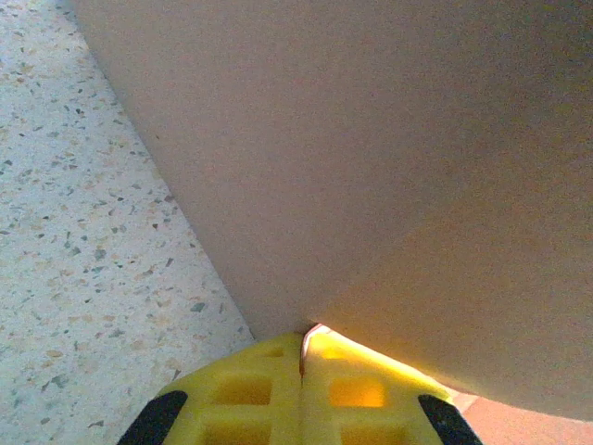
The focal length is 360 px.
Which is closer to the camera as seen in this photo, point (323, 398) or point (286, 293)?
point (323, 398)

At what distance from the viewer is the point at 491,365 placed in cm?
7.1

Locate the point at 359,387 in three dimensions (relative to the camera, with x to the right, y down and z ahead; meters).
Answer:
(0.012, 0.033, 0.070)

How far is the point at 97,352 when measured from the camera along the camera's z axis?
3.92 inches

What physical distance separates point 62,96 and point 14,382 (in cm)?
10.1

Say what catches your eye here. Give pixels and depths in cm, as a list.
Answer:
- cardboard (371, 166): 5.4 cm

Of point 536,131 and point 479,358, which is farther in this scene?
point 479,358

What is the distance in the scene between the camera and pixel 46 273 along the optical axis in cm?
10.6

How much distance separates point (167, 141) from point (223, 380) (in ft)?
0.251

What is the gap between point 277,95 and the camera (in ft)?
0.210

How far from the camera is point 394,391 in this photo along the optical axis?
0.064 m

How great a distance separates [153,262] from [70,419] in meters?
0.046

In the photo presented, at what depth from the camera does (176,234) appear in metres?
0.122

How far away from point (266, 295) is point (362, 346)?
0.090 feet

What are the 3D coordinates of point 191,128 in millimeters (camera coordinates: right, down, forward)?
(-28, -25, 95)

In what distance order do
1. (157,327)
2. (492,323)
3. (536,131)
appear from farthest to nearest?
(157,327) → (492,323) → (536,131)

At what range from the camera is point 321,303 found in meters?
0.075

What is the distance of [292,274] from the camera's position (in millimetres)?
80
